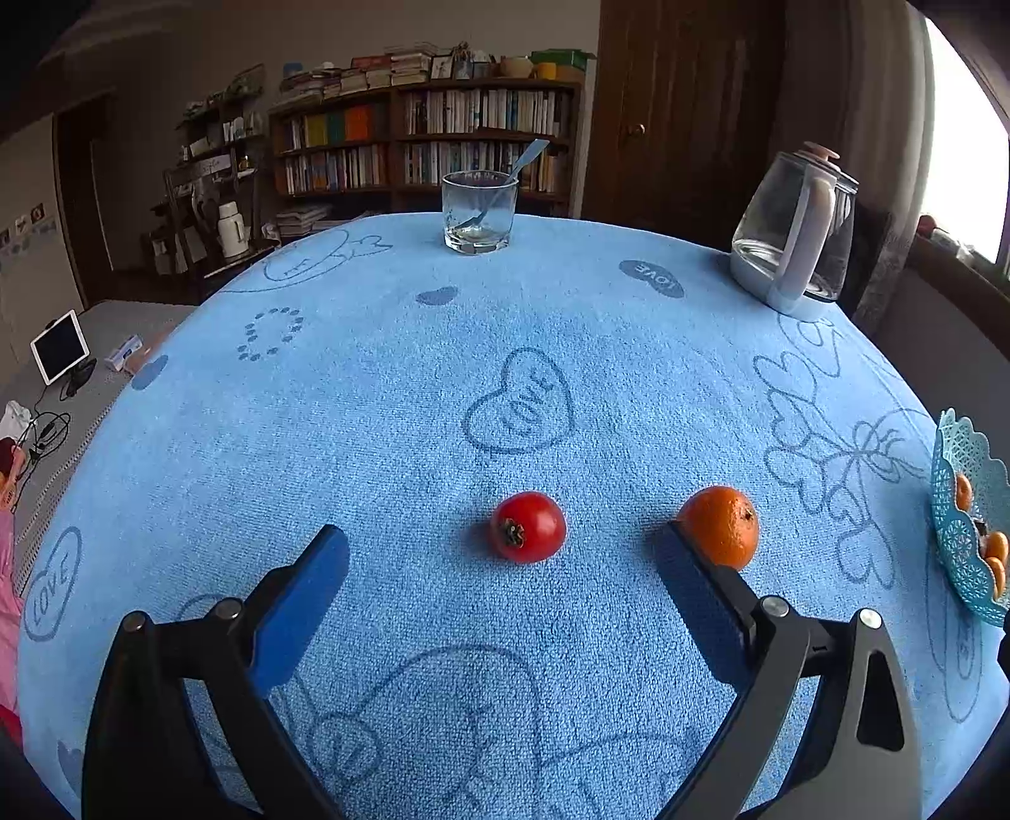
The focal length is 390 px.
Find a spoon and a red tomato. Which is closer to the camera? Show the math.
Spoon: at (533, 154), depth ≈ 28.0 cm
Red tomato: at (528, 527), depth ≈ 13.5 cm
Comparison: 13.5 < 28.0
Answer: red tomato
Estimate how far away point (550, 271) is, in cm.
32.9
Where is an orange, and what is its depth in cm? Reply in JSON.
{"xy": [720, 527], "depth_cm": 13.0}
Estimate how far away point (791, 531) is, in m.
0.155
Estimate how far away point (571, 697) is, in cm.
10.8
